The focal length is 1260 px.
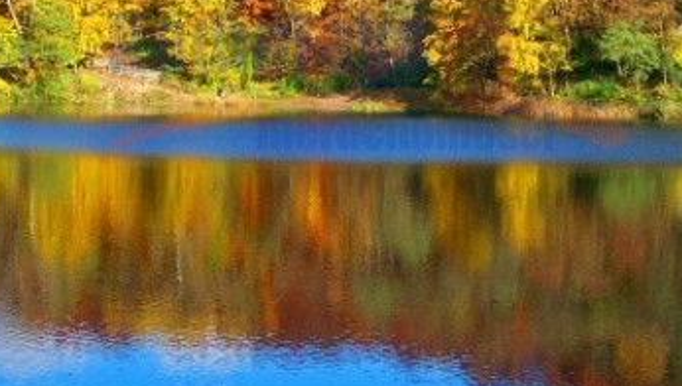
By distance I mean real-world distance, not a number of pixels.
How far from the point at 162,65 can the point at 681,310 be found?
48.2 m

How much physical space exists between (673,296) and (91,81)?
45.6m

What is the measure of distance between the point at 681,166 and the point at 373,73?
93.9ft

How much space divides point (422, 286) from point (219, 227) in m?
5.03

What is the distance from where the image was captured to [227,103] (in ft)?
183

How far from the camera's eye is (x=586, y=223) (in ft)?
68.4

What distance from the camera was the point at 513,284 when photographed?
632 inches

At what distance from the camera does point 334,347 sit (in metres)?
13.1

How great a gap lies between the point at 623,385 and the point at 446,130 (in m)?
29.1

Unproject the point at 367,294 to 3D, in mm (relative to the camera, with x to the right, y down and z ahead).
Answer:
(327, 1223, 15499)

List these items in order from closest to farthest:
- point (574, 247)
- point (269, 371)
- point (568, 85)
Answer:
1. point (269, 371)
2. point (574, 247)
3. point (568, 85)

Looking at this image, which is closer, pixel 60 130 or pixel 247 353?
pixel 247 353

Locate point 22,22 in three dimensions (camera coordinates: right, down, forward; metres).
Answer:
(-14.58, -7.82, 57.75)

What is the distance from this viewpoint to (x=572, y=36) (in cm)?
5082

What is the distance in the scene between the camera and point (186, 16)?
2278 inches

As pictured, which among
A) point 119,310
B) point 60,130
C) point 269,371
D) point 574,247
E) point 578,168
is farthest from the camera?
point 60,130

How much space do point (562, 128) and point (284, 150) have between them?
484 inches

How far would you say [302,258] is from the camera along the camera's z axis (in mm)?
17552

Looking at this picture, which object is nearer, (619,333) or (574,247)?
(619,333)

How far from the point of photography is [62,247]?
18054 millimetres

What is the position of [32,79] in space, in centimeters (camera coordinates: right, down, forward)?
(-1373, -506, 5631)

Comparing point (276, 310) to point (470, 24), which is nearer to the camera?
point (276, 310)

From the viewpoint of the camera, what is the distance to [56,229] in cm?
1950
